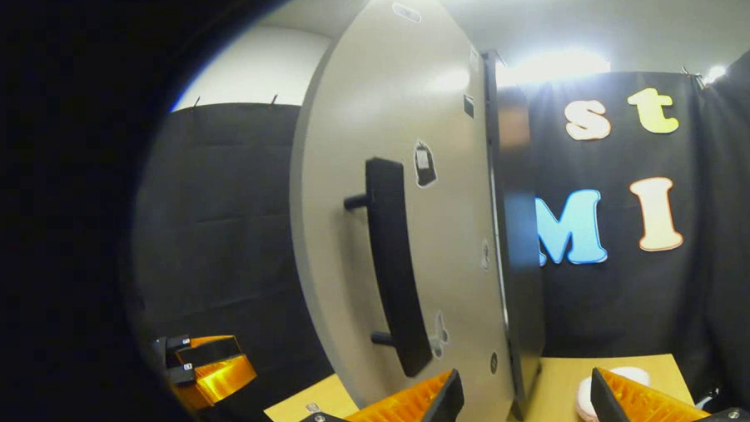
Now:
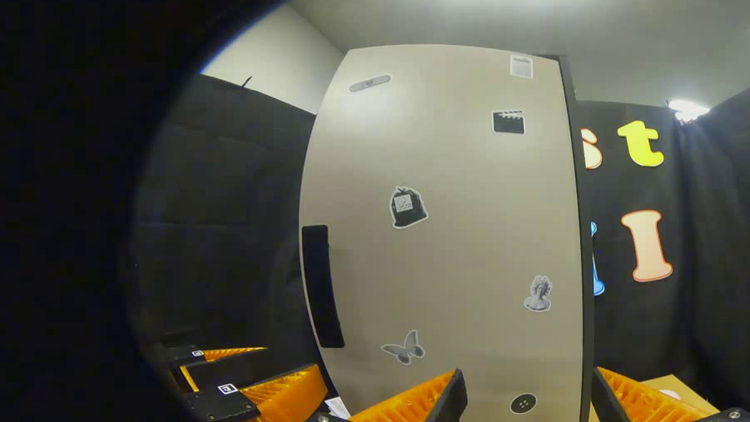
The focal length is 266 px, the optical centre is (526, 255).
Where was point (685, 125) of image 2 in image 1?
[704, 89]
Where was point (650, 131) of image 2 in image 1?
[663, 97]
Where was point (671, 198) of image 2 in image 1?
[685, 165]
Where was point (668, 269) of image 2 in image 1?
[677, 239]
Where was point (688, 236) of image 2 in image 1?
[703, 205]
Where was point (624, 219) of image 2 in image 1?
[633, 186]
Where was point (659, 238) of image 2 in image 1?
[670, 207]
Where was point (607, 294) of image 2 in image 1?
[609, 262]
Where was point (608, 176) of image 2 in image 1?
[618, 144]
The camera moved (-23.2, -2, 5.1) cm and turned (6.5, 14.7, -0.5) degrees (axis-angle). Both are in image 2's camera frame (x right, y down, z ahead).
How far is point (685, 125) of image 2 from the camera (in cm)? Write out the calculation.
In image 1: (704, 89)
Lens distortion: too large to triangulate
Depth ≈ 104.4 cm
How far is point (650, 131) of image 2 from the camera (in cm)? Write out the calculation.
In image 1: (663, 97)
Lens distortion: too large to triangulate
Depth ≈ 109.7 cm
